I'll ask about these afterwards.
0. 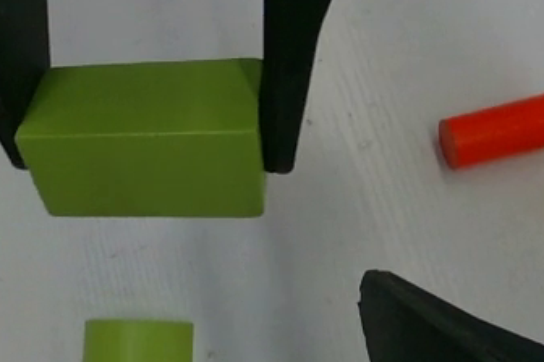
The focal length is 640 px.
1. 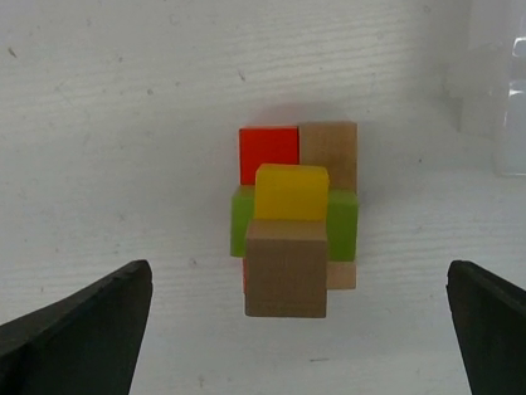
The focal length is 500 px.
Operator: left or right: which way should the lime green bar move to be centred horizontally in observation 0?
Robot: right
